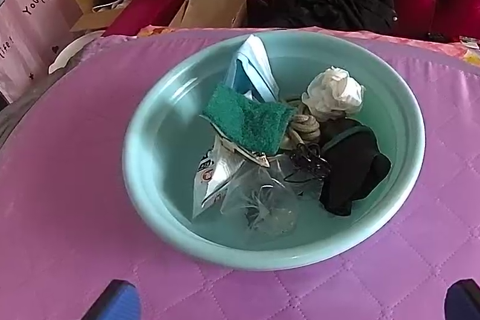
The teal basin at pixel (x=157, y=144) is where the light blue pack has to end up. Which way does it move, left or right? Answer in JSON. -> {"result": "left"}
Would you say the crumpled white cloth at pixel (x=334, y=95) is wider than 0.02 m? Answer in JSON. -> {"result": true}
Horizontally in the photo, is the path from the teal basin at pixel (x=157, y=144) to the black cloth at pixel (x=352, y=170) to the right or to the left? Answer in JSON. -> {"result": "right"}
